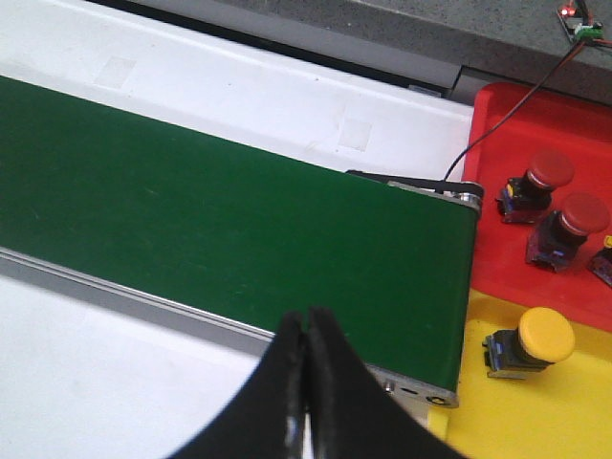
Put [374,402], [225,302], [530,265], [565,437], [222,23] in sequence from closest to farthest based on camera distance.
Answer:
1. [374,402]
2. [225,302]
3. [565,437]
4. [530,265]
5. [222,23]

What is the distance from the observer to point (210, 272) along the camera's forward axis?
1.108 feet

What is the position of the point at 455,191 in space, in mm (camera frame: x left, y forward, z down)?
(-126, 388, -22)

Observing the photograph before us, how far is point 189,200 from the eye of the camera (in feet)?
1.201

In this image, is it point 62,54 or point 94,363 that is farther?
point 62,54

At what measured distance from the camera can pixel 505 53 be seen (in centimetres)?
46.6

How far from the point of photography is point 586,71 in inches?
17.94

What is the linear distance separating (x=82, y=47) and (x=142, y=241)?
0.323 meters

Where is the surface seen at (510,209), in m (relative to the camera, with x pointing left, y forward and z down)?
(-0.192, 0.438, -0.008)

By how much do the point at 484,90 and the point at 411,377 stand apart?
339 mm

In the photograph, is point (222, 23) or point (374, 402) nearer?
point (374, 402)

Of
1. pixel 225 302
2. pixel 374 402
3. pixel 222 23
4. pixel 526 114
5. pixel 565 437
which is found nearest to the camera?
pixel 374 402

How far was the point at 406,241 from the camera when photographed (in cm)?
35.9

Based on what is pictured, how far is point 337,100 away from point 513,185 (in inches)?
8.18

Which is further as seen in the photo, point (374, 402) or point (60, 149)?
point (60, 149)

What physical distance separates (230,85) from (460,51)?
246mm

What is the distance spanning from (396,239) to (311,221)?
0.066m

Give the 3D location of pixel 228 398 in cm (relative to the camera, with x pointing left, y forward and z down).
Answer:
(5.7, 36.2, 13.7)

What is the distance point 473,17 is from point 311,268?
0.315 meters

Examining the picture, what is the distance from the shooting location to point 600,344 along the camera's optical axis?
15.01 inches

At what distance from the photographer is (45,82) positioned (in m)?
0.517

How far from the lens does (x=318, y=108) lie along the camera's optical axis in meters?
0.520

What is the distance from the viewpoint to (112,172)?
0.374 metres
